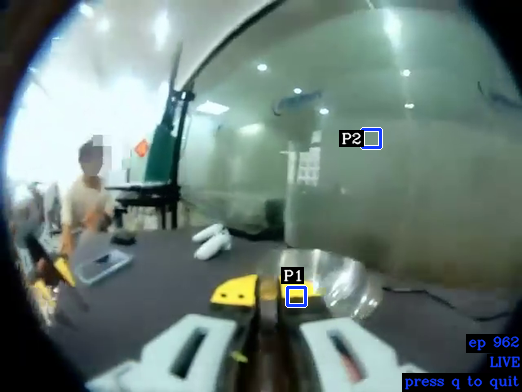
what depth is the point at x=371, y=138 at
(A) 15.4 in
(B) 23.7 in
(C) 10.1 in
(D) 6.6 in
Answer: A
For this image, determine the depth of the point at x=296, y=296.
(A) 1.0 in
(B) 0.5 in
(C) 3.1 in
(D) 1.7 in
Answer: C
